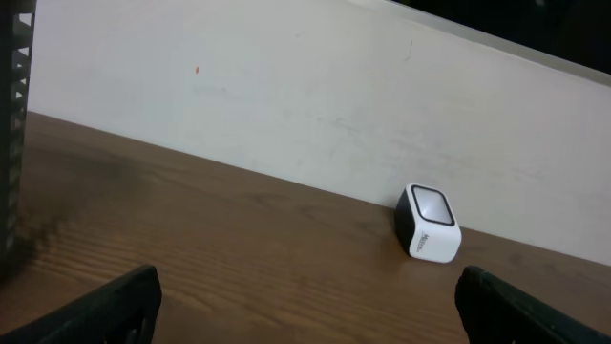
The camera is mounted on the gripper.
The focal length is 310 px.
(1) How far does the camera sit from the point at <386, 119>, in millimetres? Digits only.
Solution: 577
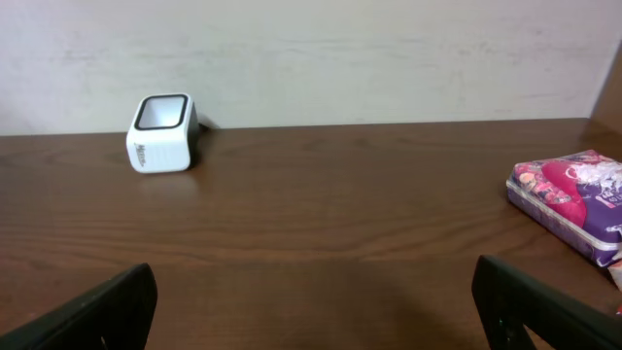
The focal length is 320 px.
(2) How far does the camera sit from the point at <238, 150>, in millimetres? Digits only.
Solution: 528
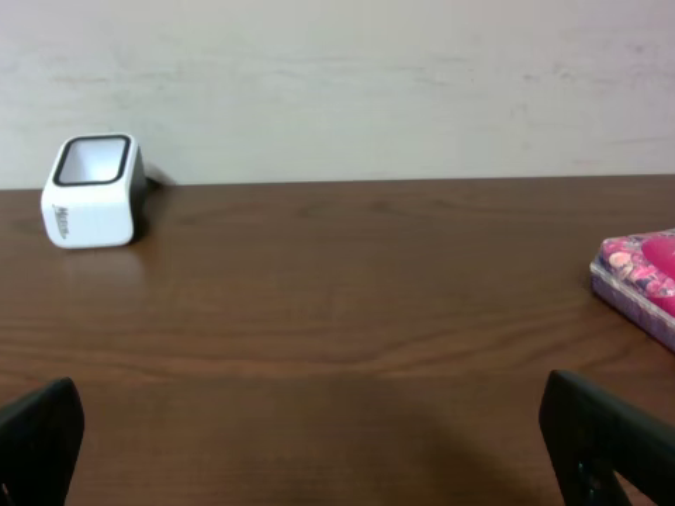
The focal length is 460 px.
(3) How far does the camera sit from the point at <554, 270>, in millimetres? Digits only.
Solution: 443
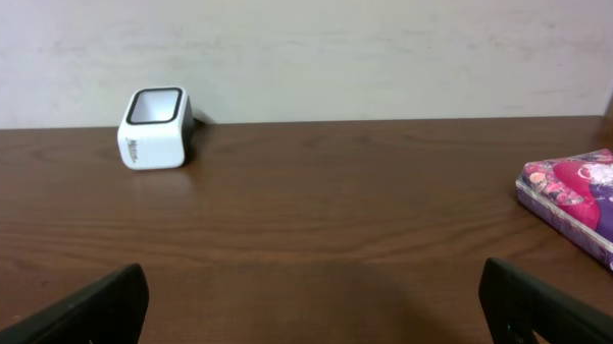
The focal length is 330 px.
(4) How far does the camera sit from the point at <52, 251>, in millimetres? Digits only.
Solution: 336
